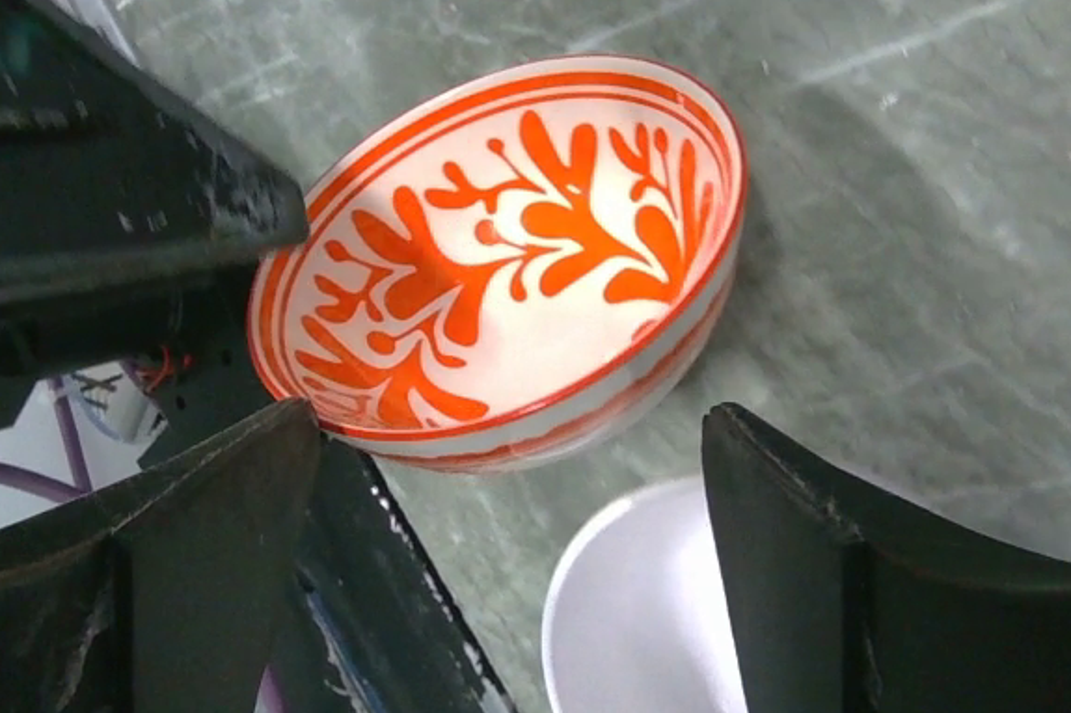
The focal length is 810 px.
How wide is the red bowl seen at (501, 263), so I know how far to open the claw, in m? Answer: 0.107 m
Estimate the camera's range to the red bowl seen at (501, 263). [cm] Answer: 20.4 cm
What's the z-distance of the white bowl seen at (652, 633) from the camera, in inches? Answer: 8.5 in
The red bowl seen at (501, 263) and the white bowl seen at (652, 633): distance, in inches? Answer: 4.2 in
